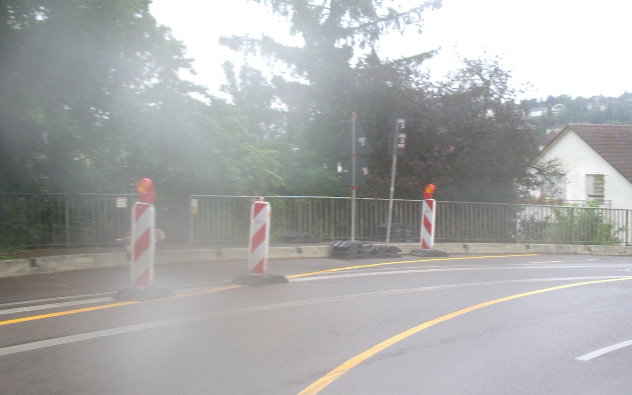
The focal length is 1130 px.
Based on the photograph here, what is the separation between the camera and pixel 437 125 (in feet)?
90.3

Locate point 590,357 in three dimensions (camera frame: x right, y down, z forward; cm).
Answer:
(258, 152, 1049)

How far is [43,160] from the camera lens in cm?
1991

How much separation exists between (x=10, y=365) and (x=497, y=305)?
739cm

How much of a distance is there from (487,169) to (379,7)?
730cm

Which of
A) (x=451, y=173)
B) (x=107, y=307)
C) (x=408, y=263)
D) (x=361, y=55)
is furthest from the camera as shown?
(x=361, y=55)

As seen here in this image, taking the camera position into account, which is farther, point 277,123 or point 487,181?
point 277,123

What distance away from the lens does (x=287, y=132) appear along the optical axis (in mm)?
35975

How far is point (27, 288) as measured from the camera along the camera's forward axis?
14.9 metres

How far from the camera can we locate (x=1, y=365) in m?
9.09

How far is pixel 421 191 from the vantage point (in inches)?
1116

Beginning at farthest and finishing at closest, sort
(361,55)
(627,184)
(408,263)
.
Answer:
(627,184), (361,55), (408,263)

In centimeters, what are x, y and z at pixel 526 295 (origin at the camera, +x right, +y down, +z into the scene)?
(308, 147, 1636)

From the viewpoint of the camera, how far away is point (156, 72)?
24464 millimetres

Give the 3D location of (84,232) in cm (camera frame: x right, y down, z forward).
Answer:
(-416, 70, 2039)

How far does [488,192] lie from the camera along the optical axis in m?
28.9

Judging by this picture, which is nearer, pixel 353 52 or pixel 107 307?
pixel 107 307

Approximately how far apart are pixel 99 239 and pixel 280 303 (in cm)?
761

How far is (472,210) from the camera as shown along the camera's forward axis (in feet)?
100

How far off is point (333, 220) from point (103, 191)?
29.2 ft

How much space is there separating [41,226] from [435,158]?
35.3ft

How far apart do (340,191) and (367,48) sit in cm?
808

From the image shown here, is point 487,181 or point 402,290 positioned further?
point 487,181
